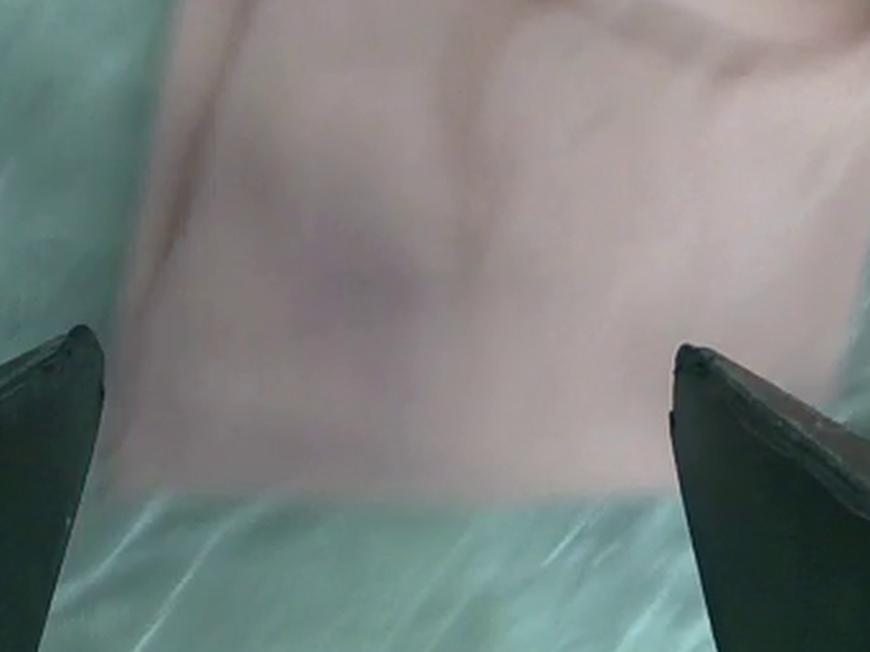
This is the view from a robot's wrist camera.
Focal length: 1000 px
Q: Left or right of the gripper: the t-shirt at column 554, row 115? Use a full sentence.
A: To grasp the t-shirt at column 554, row 115, the jaws have to slide right.
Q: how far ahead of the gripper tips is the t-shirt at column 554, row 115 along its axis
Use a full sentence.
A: The gripper's remaining advance to be level with the t-shirt at column 554, row 115 is 0.117 m.
